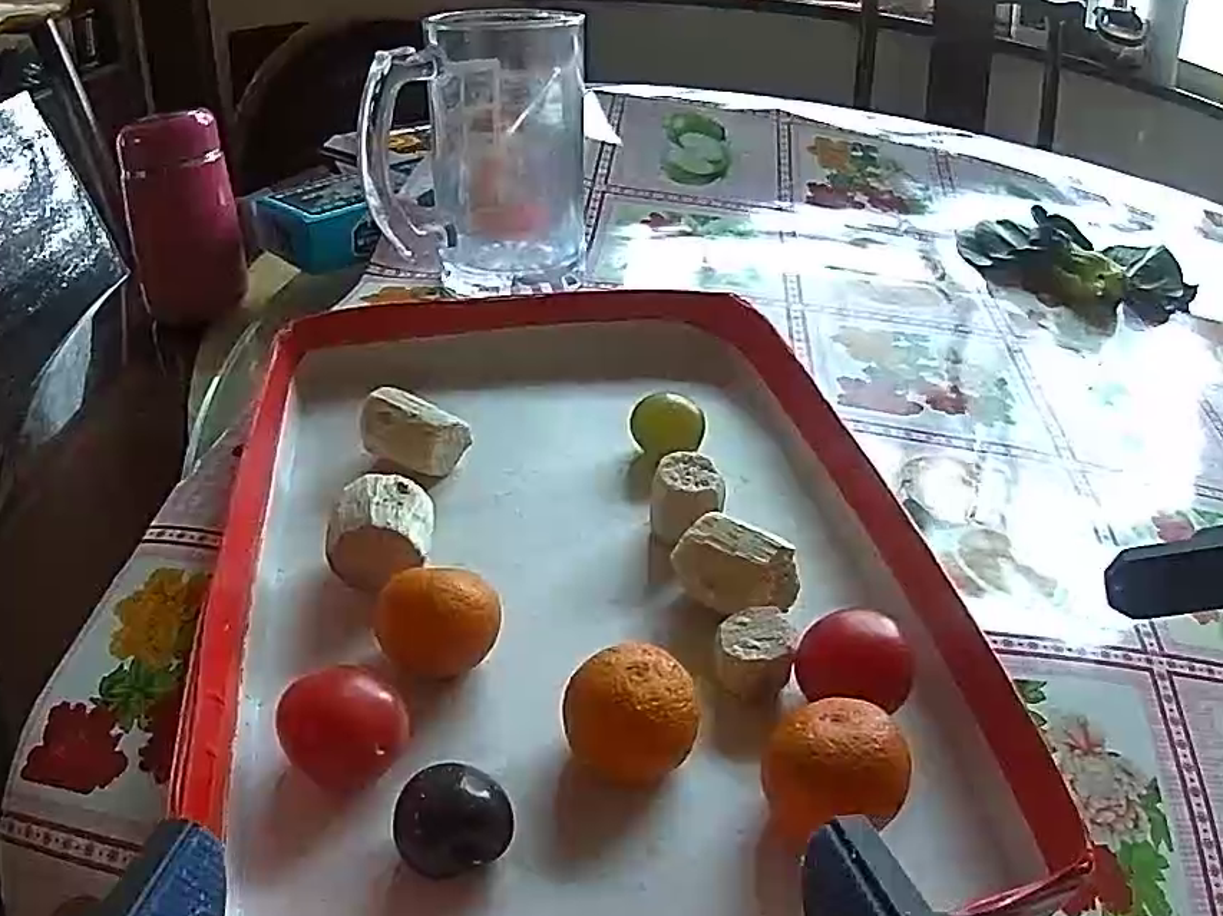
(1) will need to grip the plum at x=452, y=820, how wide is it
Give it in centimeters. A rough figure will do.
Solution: 3 centimeters
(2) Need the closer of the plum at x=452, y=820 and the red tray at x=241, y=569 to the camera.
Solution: the plum
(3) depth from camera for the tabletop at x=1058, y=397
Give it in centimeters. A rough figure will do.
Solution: 37 centimeters
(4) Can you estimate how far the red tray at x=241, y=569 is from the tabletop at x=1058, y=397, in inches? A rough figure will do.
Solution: 15 inches
